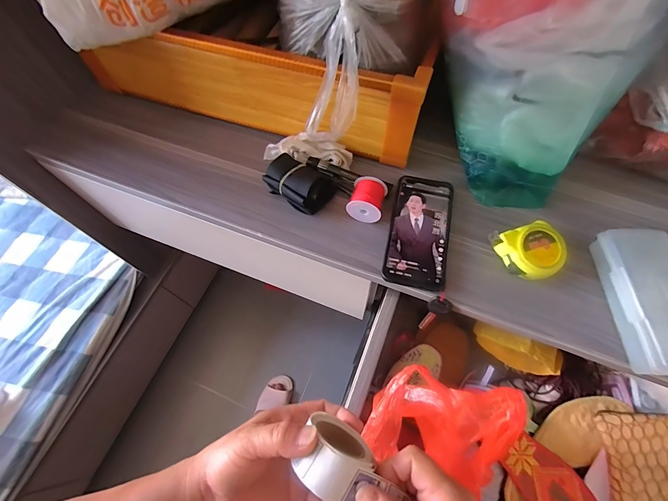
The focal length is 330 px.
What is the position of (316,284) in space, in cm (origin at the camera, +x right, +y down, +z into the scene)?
(-5.3, 10.3, 101.4)

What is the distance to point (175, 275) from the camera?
984 millimetres

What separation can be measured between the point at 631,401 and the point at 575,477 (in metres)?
0.157

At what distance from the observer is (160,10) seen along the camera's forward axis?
382 millimetres

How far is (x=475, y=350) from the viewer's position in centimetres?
52.2

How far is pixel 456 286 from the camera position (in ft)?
1.372

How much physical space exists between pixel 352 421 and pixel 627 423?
419 mm

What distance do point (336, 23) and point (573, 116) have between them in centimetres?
28.3

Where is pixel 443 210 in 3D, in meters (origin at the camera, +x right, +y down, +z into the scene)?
(0.152, -0.055, 0.456)

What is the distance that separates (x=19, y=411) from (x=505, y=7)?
3.694ft

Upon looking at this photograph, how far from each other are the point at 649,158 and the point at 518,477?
0.451m

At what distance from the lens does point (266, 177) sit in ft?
1.528

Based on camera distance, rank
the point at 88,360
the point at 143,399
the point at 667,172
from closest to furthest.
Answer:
the point at 667,172 < the point at 88,360 < the point at 143,399

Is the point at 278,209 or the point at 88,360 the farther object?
the point at 88,360

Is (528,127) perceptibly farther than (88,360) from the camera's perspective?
No

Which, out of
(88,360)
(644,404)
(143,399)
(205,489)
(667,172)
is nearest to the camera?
(205,489)

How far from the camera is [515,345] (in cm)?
50.0

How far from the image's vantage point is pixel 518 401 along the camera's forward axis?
25.7cm

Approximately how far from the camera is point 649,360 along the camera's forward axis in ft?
1.134

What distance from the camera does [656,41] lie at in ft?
1.099

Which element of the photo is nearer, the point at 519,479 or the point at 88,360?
the point at 519,479

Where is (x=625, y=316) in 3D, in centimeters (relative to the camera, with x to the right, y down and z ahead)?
(33.1, 7.5, 37.4)

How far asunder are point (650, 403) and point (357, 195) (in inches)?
20.49
